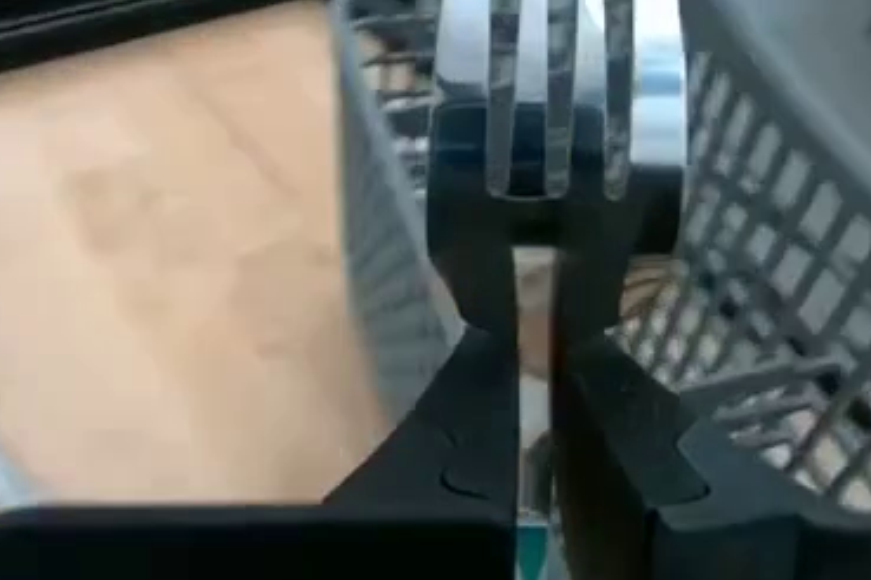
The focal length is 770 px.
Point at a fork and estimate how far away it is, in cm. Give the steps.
Position in the image: (555, 156)
Endpoints: (435, 77), (685, 92)
Apparent size = √((685 − 435)² + (92 − 77)²) = 250 px
True size ≈ 2.8 cm
Depth = focal length × true size / apparent size = 770 × 2.8 / 250 = 8.6 cm
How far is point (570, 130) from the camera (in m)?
0.086
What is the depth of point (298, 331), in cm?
31.2
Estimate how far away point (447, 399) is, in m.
0.077
